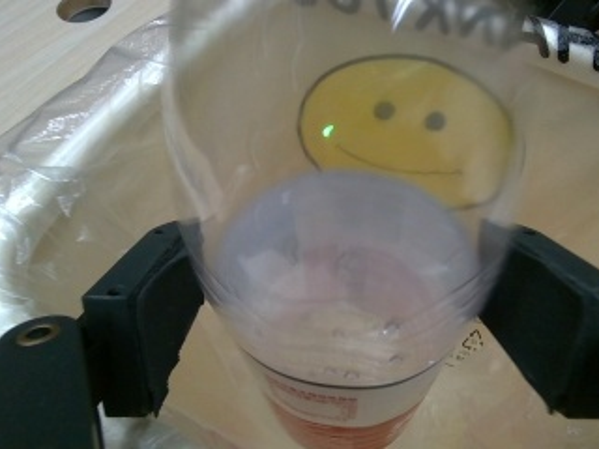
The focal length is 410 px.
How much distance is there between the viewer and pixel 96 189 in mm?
112

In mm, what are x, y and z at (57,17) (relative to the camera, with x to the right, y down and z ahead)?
(-220, -188, 369)

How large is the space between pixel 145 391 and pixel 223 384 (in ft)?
0.48

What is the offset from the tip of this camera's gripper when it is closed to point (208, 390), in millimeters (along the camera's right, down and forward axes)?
(-57, 76, 92)

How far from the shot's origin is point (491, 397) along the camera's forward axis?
195 mm

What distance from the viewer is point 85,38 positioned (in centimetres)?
35.5

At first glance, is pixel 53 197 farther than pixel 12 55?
No

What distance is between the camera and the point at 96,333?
2.69 inches

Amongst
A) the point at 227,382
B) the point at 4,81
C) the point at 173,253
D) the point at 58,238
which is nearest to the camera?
the point at 173,253

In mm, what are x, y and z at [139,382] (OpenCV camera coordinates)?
(-28, 27, 70)

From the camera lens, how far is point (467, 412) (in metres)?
0.20

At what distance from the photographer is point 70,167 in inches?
4.12

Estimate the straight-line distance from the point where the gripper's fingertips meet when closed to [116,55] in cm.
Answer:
8.7

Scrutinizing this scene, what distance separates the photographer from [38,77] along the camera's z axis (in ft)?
1.09

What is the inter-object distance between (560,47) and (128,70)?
0.14 m

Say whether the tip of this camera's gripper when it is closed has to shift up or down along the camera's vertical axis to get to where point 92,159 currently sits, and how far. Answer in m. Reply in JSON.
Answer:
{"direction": "up", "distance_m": 0.025}

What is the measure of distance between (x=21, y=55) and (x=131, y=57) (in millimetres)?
310

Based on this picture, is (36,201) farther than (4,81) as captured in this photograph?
No

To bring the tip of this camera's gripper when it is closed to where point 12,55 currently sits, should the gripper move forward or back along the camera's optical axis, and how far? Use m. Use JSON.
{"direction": "forward", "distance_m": 0.233}

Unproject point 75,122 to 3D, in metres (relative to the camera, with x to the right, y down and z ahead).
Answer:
(-0.058, -0.027, 0.106)

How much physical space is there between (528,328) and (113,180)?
112 millimetres

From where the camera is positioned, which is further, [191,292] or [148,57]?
[148,57]

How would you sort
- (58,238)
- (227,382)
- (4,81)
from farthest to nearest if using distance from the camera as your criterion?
(4,81) > (227,382) > (58,238)

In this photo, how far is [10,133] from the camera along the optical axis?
0.341 feet

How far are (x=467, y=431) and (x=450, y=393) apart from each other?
0.02m

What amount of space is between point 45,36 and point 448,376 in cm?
41.4

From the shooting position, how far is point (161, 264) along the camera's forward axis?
0.259ft
